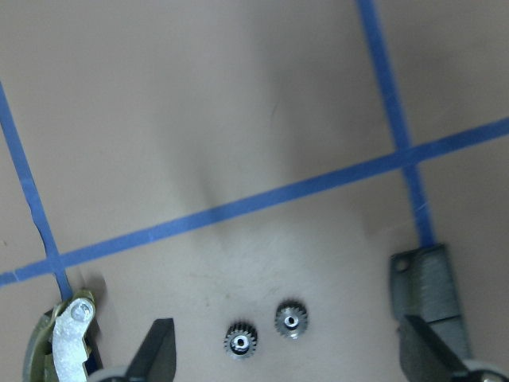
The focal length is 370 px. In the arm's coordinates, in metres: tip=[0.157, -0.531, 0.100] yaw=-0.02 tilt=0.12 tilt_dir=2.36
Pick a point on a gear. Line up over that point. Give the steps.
Gear: pixel (241, 340)
Where the gripper would land: (287, 273)
Offset right in the picture ≈ -0.033 m
Offset up in the picture ≈ -0.047 m
Picture right, in the arm's axes = (cos(yaw), sin(yaw)) = (cos(-0.02), sin(-0.02)) = (1.000, -0.020)
Picture up, in the arm's axes = (-sin(yaw), cos(yaw)) = (0.020, 1.000)
Move = offset right * picture right + offset up * picture up = -0.033 * (1.000, -0.020) + (-0.047) * (0.020, 1.000) = (-0.034, -0.046) m
Goal = tip + move = (0.157, -0.531) + (-0.034, -0.046) = (0.123, -0.577) m
Length of the move = sqrt((-0.034)^2 + (-0.046)^2) = 0.057 m
Lined up before moving (within 0.02 m)? 0.057 >= 0.02, so no
